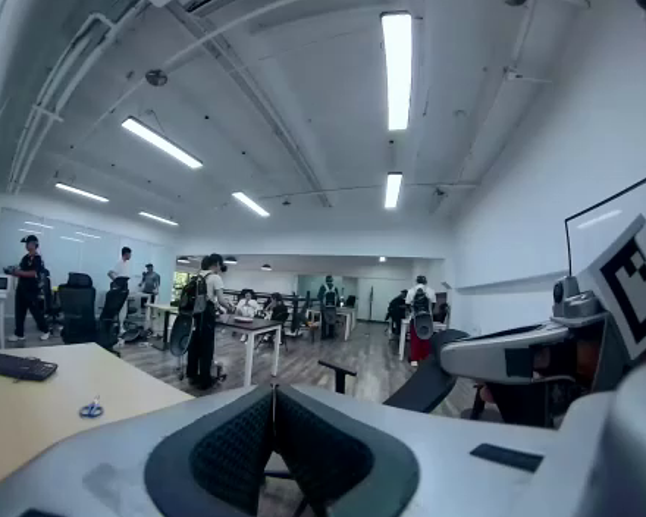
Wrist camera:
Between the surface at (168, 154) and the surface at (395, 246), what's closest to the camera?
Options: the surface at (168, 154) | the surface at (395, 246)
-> the surface at (168, 154)
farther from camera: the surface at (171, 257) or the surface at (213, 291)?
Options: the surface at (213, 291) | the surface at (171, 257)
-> the surface at (171, 257)
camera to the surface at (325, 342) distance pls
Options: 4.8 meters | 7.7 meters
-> 4.8 meters
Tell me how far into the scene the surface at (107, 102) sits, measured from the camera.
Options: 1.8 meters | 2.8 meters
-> 1.8 meters
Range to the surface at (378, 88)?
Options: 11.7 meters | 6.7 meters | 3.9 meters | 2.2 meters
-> 2.2 meters
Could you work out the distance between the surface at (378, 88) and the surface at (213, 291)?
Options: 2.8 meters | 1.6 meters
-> 2.8 meters
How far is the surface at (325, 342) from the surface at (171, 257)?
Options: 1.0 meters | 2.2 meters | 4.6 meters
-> 4.6 meters
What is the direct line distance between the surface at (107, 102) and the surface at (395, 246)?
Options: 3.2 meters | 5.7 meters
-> 5.7 meters
